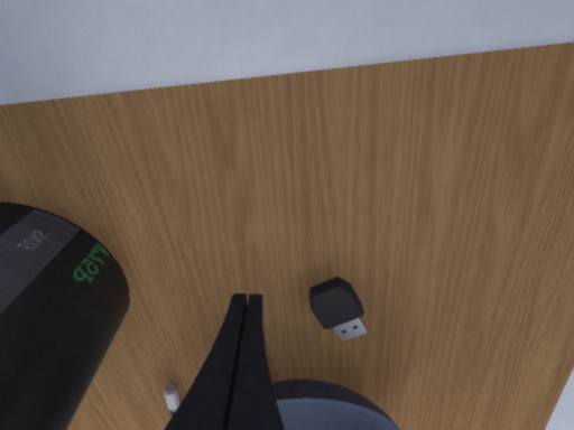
Does the hand's line of travel pass pixel (147,136) at a distance of 2.4 centimetres or less?
Answer: No.
Can you tell how far the USB stick seen at (338,308) is from the camera, in centimetres?
Answer: ~14.2 centimetres.
How far does the camera sit from pixel (297,226), in centimetres?
Answer: ~13.2 centimetres.
The USB stick seen at (338,308) sideways from the fingers: how far, in centimetres?
Answer: 3.3 centimetres to the right.
The USB stick seen at (338,308) relative to the end effector axis, up/down, as seen from the wrist camera, in centimetres?
Answer: 2.5 centimetres down.
How far to go forward till I'm level with pixel (511,361), in centimetres?
Answer: ~3.1 centimetres.
How much farther forward along the approach axis is pixel (147,136) than the fingertips, in centimetres?
Answer: ~3.0 centimetres.
